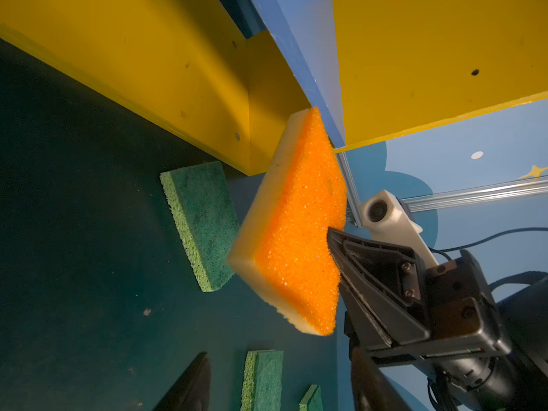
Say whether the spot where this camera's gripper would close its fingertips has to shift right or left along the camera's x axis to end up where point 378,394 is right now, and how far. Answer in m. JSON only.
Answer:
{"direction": "right", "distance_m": 0.030}

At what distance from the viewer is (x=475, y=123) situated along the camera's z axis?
0.54m

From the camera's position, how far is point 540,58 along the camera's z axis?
208 mm

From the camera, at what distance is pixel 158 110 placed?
0.21m

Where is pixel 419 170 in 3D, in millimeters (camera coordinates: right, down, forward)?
(427, -92, 673)

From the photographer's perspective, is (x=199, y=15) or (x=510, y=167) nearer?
(x=199, y=15)

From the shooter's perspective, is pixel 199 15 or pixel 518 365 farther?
pixel 199 15

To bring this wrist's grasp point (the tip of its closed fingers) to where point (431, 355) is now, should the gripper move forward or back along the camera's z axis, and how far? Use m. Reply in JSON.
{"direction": "forward", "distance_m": 0.041}

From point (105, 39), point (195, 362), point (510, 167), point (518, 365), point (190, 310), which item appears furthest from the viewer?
point (510, 167)

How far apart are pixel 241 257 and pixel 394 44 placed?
11.69 inches

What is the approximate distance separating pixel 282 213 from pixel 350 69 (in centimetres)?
25.7

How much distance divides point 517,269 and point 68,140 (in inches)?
36.87

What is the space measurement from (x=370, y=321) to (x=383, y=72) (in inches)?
10.03

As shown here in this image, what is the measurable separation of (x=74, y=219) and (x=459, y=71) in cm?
35.0

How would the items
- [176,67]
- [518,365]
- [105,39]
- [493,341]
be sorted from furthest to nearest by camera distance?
[176,67] > [105,39] > [518,365] > [493,341]

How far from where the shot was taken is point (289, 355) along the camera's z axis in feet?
1.23

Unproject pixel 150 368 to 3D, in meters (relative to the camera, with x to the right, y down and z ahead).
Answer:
(-0.099, 0.122, 0.175)

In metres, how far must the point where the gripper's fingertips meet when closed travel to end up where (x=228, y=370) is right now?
0.20

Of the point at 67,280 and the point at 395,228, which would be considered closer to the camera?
the point at 67,280

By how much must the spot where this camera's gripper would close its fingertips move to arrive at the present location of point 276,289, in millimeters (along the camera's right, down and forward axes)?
(-1, -25, 8)

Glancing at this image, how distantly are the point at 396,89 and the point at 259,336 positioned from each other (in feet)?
1.09

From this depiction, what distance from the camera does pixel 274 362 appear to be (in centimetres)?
29.8

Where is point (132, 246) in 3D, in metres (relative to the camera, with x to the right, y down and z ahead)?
(-0.111, 0.031, 0.182)

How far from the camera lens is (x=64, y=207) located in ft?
0.49

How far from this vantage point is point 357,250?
15.0cm

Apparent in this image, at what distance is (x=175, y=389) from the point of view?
6.8cm

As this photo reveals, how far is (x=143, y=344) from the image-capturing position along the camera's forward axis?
0.17 meters
